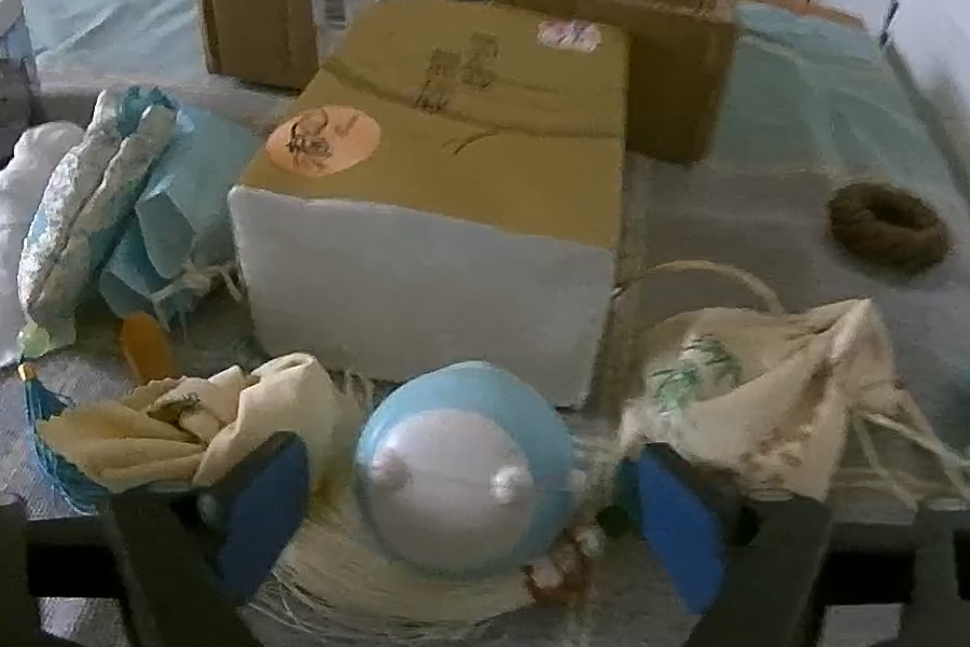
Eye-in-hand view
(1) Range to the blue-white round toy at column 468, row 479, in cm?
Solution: It's roughly 14.6 centimeters from the lens.
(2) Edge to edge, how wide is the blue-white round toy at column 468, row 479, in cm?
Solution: About 4.4 centimeters, judging by the image.
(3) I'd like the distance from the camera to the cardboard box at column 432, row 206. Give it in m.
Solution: The depth is 0.184 meters.
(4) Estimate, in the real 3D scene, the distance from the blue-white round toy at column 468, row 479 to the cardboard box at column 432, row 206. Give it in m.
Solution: Estimated: 0.066 meters.
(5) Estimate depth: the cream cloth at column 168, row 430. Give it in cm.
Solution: 17.0 centimeters, roughly.
